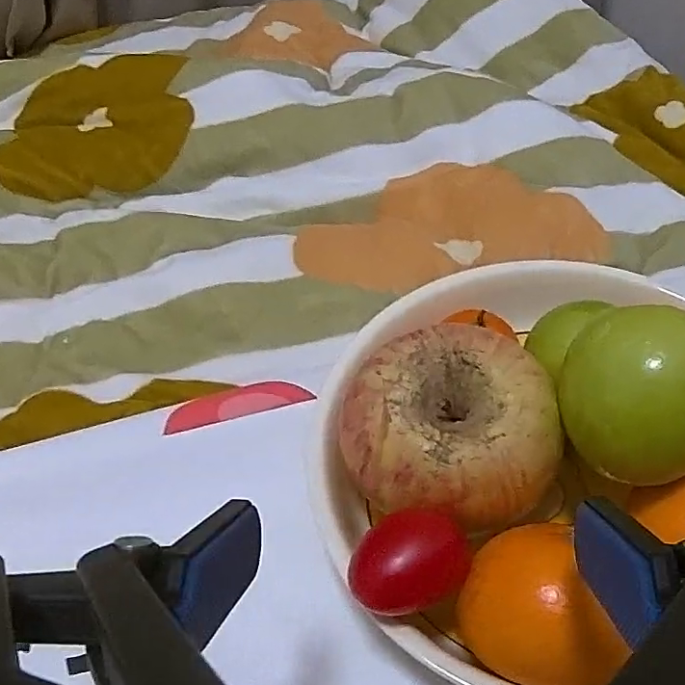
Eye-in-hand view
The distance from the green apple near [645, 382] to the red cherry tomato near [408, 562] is 8 centimeters.
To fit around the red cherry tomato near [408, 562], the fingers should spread 4 centimeters.
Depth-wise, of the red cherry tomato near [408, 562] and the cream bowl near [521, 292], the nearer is the red cherry tomato.
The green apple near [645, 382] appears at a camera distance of 20 centimeters.
